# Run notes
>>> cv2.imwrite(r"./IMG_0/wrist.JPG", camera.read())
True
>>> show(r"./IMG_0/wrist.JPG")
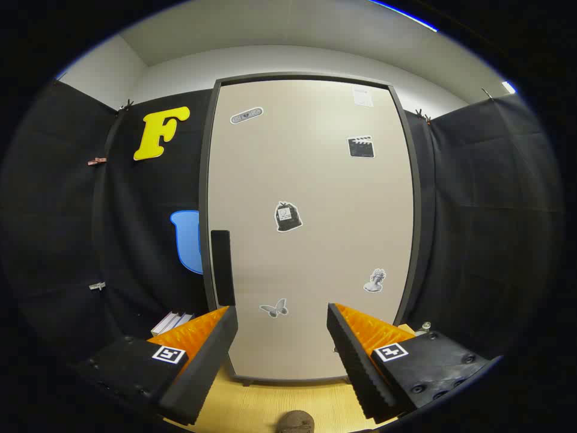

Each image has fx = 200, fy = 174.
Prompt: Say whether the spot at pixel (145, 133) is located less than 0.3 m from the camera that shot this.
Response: No.

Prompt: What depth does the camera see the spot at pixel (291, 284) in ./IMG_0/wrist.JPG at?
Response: 0.300 m.

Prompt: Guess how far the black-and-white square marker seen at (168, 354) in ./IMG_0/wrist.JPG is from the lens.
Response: 0.055 m.

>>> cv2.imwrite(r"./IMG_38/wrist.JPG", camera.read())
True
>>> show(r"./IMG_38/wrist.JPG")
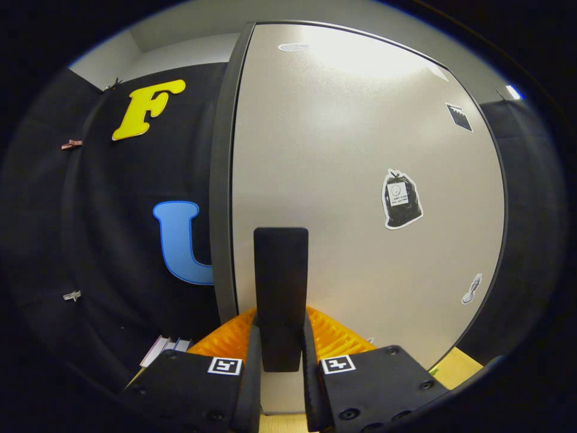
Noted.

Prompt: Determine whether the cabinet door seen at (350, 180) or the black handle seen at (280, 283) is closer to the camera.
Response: The black handle.

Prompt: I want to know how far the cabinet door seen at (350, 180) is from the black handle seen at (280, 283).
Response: 0.098 m.

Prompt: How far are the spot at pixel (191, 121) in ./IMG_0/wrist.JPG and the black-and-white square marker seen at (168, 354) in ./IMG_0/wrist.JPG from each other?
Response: 1.006 m.

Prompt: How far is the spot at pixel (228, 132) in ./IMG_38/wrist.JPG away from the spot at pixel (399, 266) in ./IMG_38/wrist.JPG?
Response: 0.192 m.

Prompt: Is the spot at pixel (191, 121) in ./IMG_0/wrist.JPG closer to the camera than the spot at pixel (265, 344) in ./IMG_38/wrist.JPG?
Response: No.

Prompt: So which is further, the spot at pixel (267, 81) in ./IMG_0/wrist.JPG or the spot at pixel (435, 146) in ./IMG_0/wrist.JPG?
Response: The spot at pixel (435, 146) in ./IMG_0/wrist.JPG.

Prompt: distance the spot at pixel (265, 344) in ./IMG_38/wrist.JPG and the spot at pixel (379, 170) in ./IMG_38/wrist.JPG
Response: 0.170 m.

